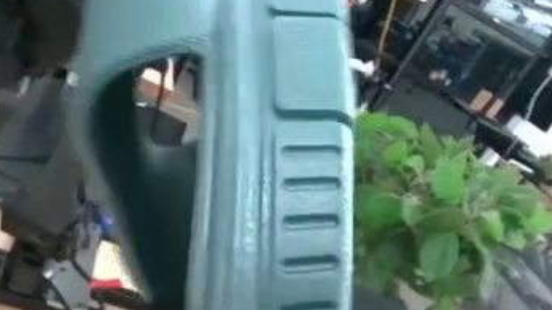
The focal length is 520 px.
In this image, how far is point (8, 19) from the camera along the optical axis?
0.171 meters

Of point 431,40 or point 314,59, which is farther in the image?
point 431,40

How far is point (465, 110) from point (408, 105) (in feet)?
1.705

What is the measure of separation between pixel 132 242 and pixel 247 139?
0.052 metres

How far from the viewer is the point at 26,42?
176mm

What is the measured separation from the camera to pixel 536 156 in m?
4.200

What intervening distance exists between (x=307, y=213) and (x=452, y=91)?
5.249m

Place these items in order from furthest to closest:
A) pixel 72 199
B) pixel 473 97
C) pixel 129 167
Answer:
pixel 473 97 > pixel 72 199 > pixel 129 167

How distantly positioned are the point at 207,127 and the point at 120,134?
0.125 ft

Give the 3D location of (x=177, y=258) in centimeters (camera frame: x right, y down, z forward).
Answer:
(-2.2, 2.3, 11.2)

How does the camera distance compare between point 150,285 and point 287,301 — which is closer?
point 287,301

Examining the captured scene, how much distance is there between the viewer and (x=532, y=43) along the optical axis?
496.8 cm

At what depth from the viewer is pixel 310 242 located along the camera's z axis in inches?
2.66

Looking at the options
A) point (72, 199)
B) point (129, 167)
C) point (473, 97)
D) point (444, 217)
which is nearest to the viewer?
point (129, 167)

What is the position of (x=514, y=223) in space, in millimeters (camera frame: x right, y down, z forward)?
(188, 55, 432)

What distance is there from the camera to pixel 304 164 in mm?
70

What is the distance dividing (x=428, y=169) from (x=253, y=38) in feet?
1.205

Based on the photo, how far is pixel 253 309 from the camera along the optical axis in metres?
0.064

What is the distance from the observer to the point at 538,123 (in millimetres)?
4433

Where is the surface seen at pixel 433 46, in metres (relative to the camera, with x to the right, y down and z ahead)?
(1.436, -0.992, 5.053)

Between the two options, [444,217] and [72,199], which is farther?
[72,199]

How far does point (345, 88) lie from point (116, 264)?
725mm

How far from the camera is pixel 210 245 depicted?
0.217ft
